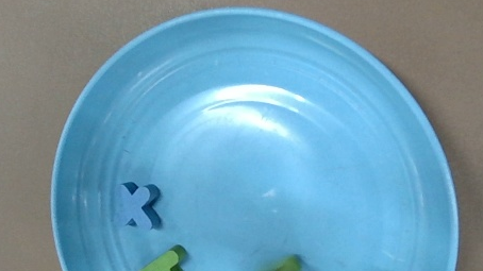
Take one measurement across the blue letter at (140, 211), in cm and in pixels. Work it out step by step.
Real size ≈ 2.3 cm
Opposite edges: (140, 186), (140, 227)
Size in the image = 227 - 186 = 41 px
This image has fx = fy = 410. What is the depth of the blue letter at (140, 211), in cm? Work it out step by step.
Distance from the camera = focal length · real size / size in the image = 410 · 2.3 / 41 = 23.0 cm
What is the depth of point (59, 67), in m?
0.23
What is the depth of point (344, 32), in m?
0.20
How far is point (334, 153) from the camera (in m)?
0.20
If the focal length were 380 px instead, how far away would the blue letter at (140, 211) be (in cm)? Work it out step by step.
Distance from the camera = focal length · real size / size in the image = 380 · 2.3 / 41 = 21.3 cm
